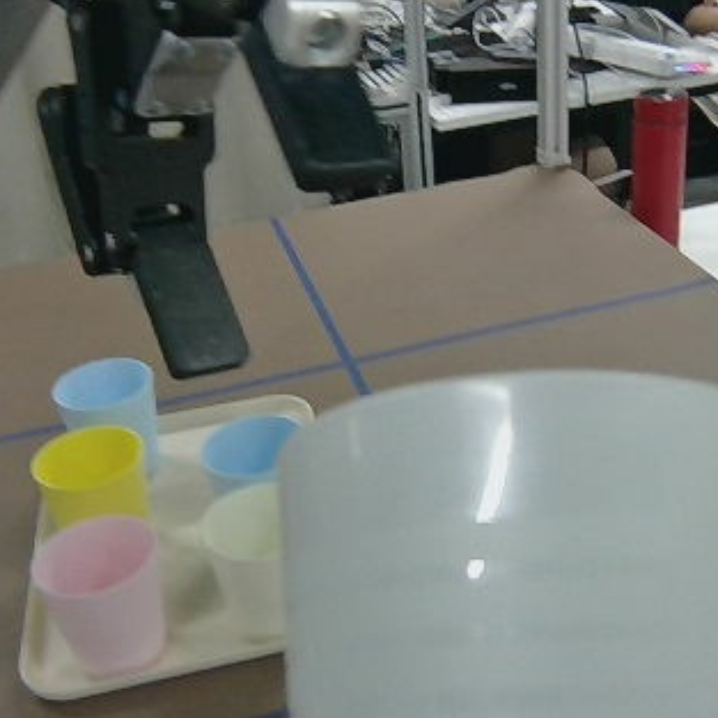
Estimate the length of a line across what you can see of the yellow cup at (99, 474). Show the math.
True size: about 7.6 cm
Edge pixels: (38, 481), (143, 470)
Apparent size = sqrt((143 - 38)^2 + (481 - 470)^2) = 106 px
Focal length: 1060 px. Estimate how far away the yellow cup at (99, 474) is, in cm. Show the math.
Depth = focal length * true size / apparent size = 1060 * 7.6 / 106 = 76.0 cm
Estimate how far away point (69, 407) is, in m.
0.803
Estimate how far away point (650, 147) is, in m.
1.298
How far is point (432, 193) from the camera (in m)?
1.376
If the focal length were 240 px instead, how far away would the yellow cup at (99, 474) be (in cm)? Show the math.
Depth = focal length * true size / apparent size = 240 * 7.6 / 106 = 17.2 cm
